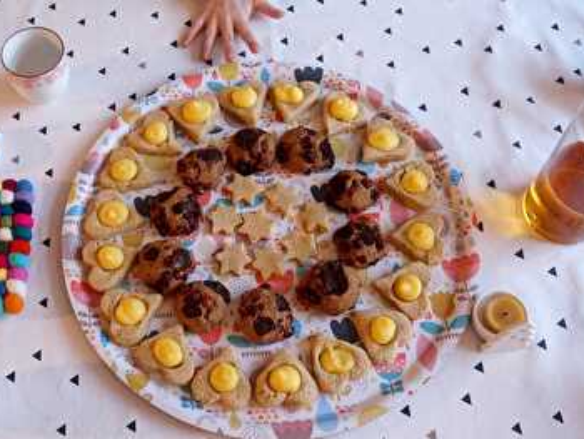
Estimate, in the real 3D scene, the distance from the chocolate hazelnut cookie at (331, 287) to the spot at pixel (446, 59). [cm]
29.8
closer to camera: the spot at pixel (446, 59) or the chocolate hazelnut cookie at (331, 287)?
chocolate hazelnut cookie at (331, 287)
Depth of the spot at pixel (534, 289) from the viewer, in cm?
90.3
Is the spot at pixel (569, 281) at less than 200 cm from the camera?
yes
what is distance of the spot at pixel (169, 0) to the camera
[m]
1.067
